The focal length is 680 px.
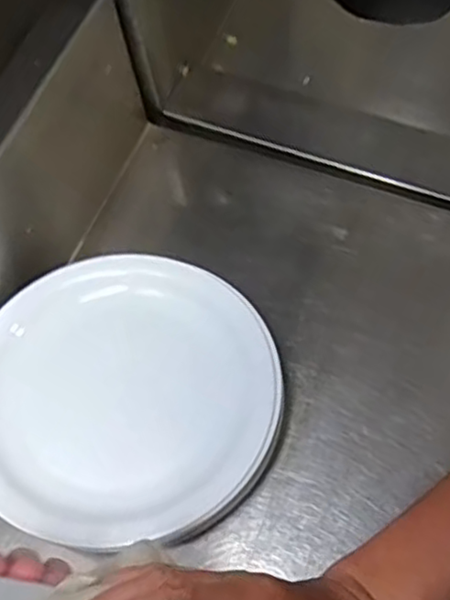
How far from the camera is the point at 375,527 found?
0.503 meters

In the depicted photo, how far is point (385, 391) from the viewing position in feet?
1.815

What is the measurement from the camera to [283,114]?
0.705 m

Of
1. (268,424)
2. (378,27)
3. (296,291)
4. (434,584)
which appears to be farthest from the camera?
(378,27)

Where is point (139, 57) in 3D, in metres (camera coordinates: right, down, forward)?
(-0.073, -0.216, 0.651)

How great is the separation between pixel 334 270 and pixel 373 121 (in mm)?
173

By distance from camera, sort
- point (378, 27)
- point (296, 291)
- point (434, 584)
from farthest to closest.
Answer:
point (378, 27) → point (296, 291) → point (434, 584)

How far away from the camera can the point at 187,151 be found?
694 millimetres

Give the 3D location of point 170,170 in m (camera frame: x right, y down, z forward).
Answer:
(-0.050, -0.125, 0.695)

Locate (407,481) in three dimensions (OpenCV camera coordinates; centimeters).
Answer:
(14.5, 14.5, 51.8)

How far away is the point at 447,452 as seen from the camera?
524 millimetres

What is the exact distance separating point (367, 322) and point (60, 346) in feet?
0.827

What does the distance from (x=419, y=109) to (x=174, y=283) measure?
37.0 centimetres

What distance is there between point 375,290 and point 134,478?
265mm

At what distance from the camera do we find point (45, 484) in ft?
1.604

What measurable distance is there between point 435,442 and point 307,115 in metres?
0.356

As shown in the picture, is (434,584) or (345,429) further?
(345,429)

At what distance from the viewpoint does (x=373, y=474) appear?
1.721 ft

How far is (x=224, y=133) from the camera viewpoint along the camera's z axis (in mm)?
686

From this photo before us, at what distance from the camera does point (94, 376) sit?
52.5cm

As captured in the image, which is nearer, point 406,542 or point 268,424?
point 406,542

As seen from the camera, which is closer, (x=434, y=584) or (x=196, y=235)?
(x=434, y=584)

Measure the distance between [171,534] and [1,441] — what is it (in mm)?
139
